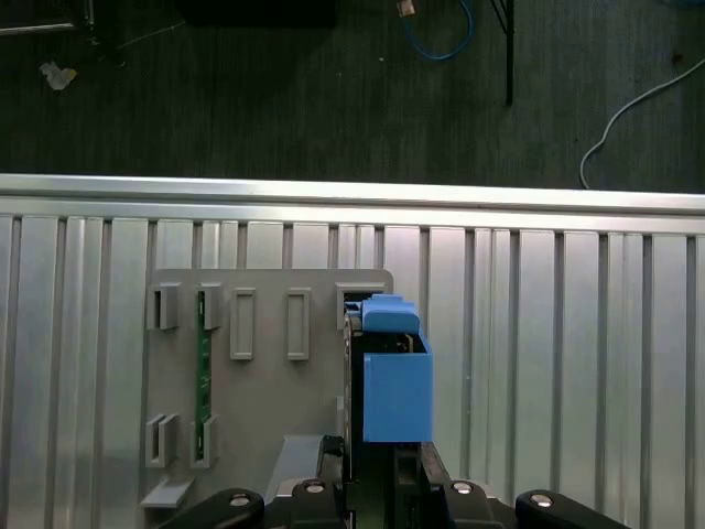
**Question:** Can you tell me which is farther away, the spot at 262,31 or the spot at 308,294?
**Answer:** the spot at 262,31

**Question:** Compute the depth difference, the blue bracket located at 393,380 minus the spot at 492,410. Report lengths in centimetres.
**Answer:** -25.9 centimetres

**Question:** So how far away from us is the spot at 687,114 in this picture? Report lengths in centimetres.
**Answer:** 123.5 centimetres

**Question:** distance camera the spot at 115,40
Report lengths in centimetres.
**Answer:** 121.2 centimetres

